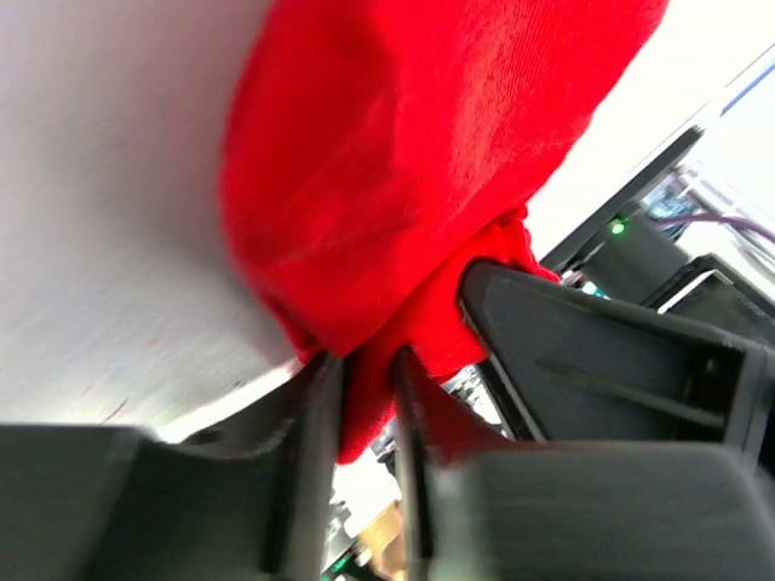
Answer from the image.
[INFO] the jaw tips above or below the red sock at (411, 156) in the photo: Below
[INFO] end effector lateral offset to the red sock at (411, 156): Right by 1 cm
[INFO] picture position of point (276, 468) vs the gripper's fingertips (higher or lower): Lower
